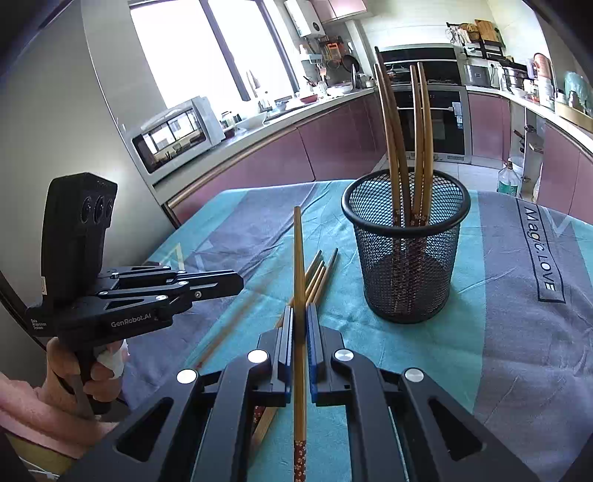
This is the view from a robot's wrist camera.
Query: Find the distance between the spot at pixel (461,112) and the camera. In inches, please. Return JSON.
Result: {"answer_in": 51.4}
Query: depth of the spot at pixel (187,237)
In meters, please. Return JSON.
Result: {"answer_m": 0.425}
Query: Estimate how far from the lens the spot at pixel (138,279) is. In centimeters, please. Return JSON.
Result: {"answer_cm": 15.5}
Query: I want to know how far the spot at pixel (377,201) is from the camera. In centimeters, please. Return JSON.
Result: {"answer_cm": 16.9}
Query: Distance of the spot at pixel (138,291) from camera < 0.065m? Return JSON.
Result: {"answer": false}
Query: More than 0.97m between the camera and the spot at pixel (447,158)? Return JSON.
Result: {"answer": true}
